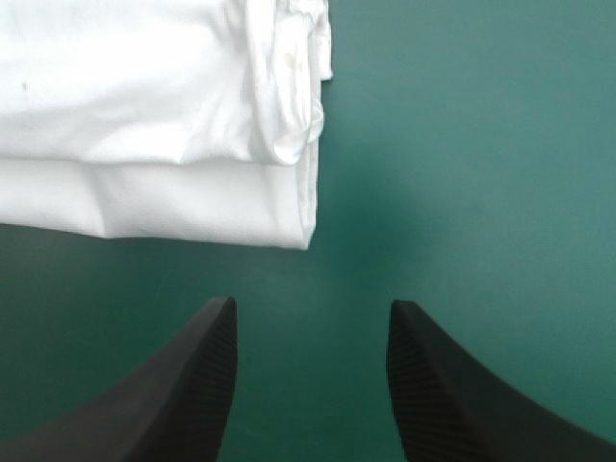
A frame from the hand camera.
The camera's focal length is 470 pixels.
(1) Where along the depth axis is the spot at pixel (x=327, y=109), counting from the camera? [millimetres] No need to be exact.
Solution: It's about 227 mm away.
(2) distance from camera to the spot at pixel (x=469, y=277)? [millimetres] No need to be exact.
Solution: Somewhere near 229 mm.
(3) How far is the spot at pixel (x=564, y=385) to the spot at pixel (x=501, y=257)? [millimetres] No need to be exact.
Solution: Roughly 68 mm in a straight line.
(4) What distance separates the spot at pixel (x=78, y=225) from the camera? [millimetres] No need to be exact.
Solution: Depth: 241 mm.
(5) Estimate the camera's range to the spot at pixel (x=564, y=385). [millimetres] No need to be exact.
Solution: Its depth is about 229 mm.
(6) Work out how far the spot at pixel (x=469, y=277) is from the spot at pixel (x=281, y=38). [millimetres] No need to be exact.
Solution: That's roughly 143 mm.
(7) Measure how far the spot at pixel (x=90, y=256) and the spot at pixel (x=78, y=225) are from each other. [millimetres] No need to be exact.
Solution: 17 mm
